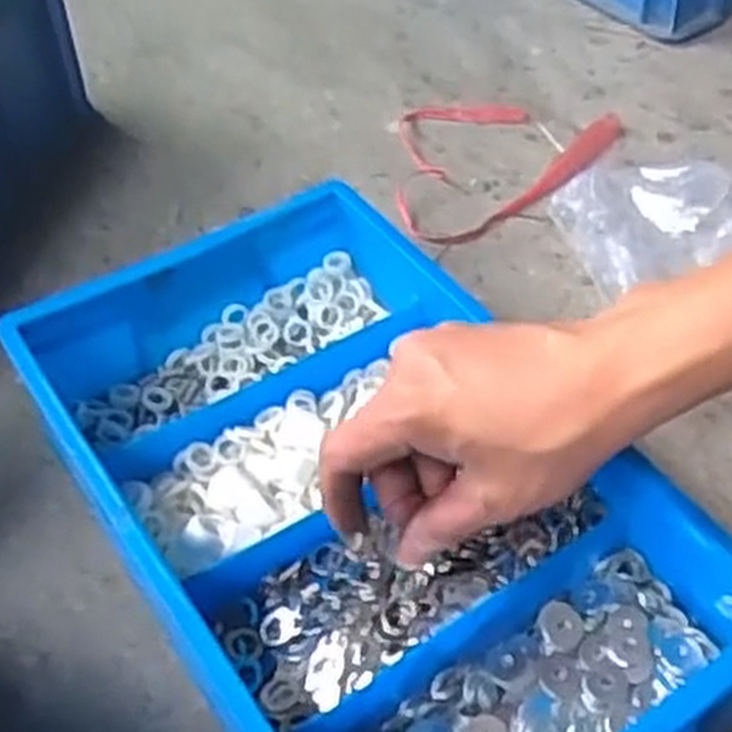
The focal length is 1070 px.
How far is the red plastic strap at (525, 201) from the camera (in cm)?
75.3
